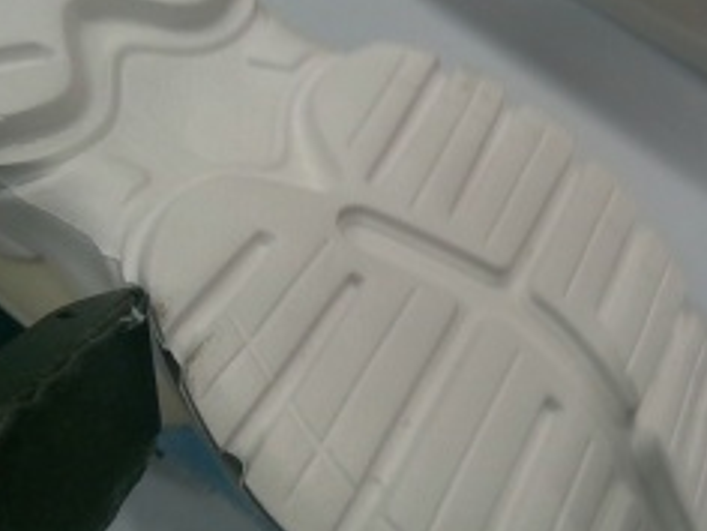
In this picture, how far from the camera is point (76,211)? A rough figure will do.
Around 4 inches.

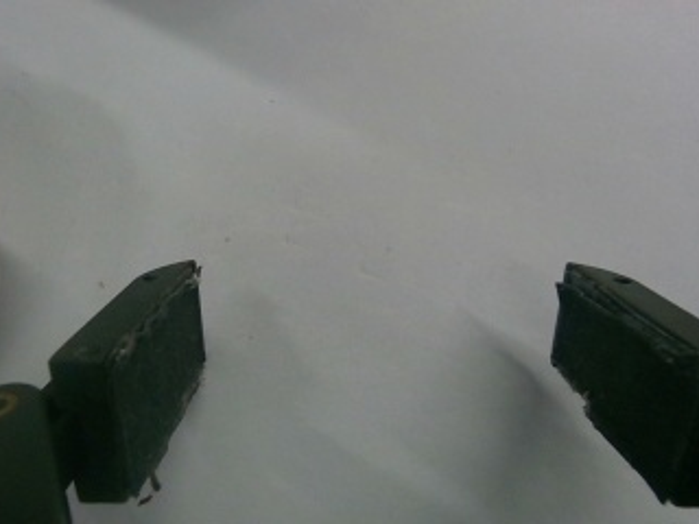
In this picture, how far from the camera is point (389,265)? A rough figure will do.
Around 5 inches.

